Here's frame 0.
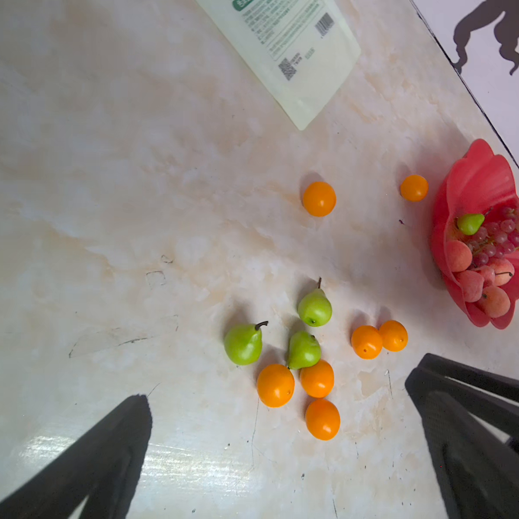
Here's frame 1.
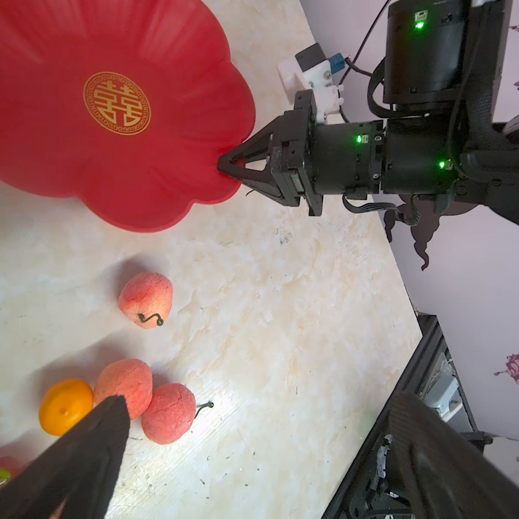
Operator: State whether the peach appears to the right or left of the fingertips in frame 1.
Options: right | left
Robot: left
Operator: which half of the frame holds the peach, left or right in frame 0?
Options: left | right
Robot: right
